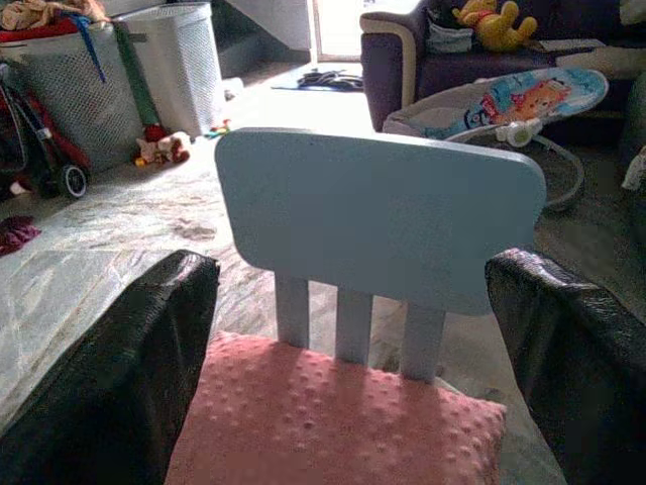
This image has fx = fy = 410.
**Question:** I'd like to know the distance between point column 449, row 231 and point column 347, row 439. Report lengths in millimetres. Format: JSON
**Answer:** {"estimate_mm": 244}

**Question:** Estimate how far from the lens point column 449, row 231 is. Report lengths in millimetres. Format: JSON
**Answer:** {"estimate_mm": 416}

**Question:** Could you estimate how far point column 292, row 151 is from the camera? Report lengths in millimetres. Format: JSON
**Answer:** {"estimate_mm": 447}

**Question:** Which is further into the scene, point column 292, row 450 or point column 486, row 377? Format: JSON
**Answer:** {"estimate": "point column 486, row 377"}

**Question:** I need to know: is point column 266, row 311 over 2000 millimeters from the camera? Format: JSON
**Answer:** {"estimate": false}

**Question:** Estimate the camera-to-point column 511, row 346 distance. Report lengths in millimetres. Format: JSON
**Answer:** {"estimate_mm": 94}

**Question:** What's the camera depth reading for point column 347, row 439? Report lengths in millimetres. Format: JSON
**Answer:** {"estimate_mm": 441}

